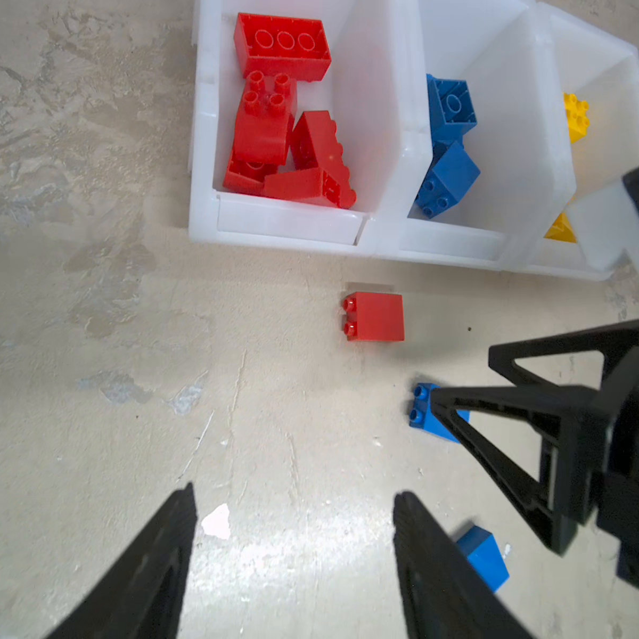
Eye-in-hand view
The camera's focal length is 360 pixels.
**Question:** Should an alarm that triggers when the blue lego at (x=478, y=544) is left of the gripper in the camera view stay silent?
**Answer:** yes

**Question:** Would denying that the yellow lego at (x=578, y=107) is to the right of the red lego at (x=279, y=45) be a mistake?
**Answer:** yes

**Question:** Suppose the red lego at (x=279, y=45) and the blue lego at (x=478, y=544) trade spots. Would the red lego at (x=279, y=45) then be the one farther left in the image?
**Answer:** no

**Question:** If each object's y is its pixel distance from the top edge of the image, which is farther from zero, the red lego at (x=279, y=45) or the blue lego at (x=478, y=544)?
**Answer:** the blue lego

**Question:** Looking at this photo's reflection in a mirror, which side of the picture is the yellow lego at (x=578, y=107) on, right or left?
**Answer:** left

